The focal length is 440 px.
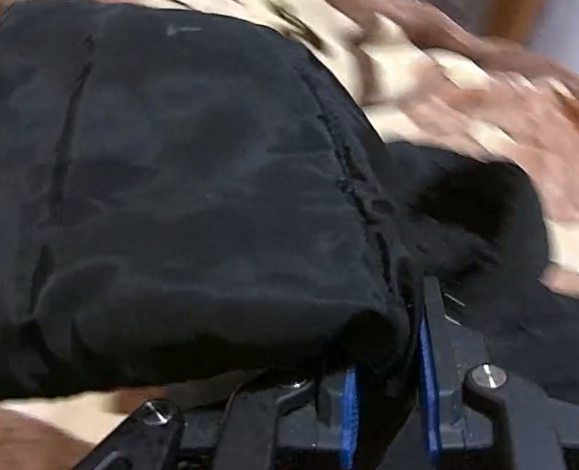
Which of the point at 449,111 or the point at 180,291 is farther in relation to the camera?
the point at 449,111

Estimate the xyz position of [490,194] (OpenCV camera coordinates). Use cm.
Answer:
(22.7, -4.3, 46.3)

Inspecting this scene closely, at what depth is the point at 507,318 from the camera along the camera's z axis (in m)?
0.40

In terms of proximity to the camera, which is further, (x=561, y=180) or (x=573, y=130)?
(x=573, y=130)

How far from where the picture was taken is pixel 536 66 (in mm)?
1022

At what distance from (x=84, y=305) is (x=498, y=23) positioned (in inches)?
121.69

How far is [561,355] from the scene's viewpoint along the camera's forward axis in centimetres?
37.5

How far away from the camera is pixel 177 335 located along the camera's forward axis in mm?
78

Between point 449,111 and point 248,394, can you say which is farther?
point 449,111

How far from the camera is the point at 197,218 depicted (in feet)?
0.30

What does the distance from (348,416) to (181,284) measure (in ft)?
0.12

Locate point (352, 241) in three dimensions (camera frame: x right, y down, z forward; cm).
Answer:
(1.3, 0.1, 9.2)

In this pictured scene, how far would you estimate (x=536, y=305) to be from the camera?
39.7cm

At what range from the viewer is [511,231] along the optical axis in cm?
43.1

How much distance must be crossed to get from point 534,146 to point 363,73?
1.207 ft

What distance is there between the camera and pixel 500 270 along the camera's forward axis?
0.42 metres

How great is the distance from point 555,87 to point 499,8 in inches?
80.97

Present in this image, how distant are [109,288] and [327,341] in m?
0.04

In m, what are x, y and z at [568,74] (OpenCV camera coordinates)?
(0.784, -0.448, 1.013)

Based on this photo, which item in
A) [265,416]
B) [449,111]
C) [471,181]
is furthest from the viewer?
[449,111]

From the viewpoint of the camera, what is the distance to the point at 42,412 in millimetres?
314

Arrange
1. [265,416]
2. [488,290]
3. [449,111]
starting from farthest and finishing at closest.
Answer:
1. [449,111]
2. [488,290]
3. [265,416]

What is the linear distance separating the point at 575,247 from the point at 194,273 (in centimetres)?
63.5
